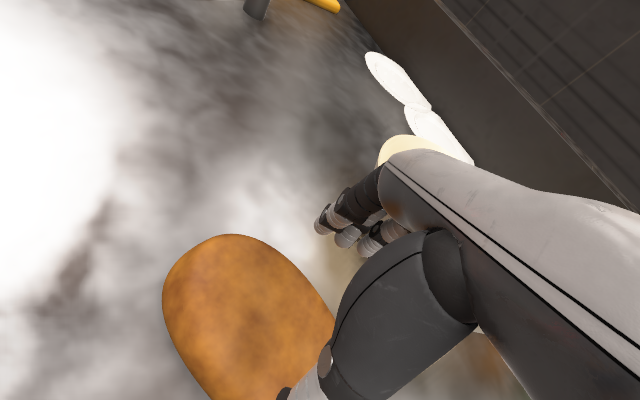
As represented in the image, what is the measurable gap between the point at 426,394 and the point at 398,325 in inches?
13.62

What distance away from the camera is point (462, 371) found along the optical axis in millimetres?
417

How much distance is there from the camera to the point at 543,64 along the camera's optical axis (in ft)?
5.036

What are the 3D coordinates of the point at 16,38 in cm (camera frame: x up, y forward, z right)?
(18.4, 34.0, -34.5)

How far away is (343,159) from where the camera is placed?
553mm

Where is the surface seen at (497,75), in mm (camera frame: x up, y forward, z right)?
(332, 800, 474)

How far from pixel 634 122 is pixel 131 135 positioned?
1.891m

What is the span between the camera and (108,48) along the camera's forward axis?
404 millimetres

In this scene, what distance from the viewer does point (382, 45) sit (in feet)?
3.465

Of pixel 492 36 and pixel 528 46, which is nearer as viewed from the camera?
pixel 528 46

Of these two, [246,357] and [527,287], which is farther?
[246,357]

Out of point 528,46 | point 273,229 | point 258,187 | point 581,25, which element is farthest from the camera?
point 528,46

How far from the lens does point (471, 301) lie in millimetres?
87

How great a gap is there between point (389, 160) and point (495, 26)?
2021mm

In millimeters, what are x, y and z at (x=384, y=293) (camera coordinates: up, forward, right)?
(-32, 102, 22)

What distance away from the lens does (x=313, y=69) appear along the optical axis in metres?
0.694

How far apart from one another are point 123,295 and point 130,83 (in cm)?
28.0

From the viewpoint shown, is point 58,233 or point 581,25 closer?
point 58,233

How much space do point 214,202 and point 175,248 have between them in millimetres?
74

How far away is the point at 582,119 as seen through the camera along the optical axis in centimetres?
144.3

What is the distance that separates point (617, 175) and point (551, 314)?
6.093 ft

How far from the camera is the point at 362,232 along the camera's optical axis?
0.279 meters

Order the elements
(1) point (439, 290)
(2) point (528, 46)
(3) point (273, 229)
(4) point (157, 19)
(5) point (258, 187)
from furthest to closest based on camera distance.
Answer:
1. (2) point (528, 46)
2. (4) point (157, 19)
3. (5) point (258, 187)
4. (3) point (273, 229)
5. (1) point (439, 290)
